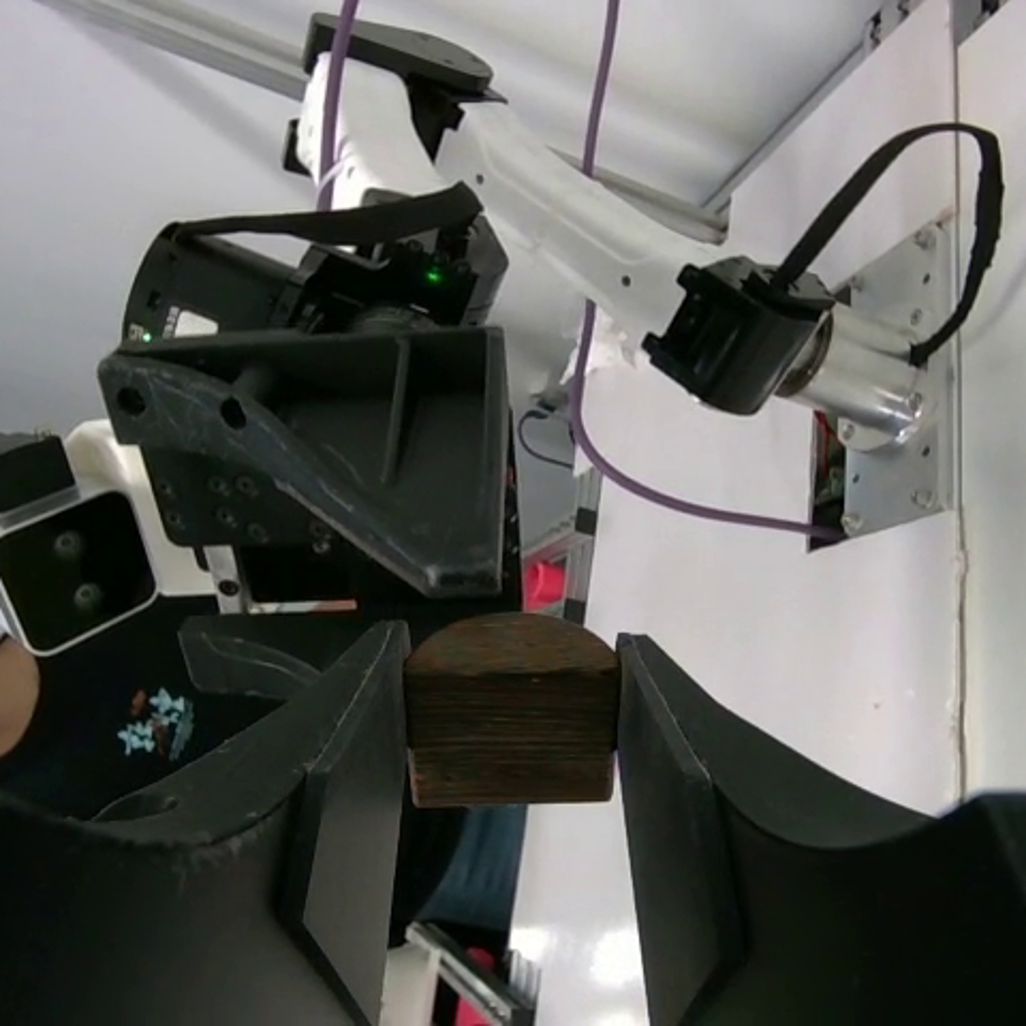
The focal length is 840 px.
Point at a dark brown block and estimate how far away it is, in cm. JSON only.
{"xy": [511, 725], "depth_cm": 13.6}
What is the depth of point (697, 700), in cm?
10.5
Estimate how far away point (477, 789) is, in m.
0.14
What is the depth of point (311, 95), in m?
0.49
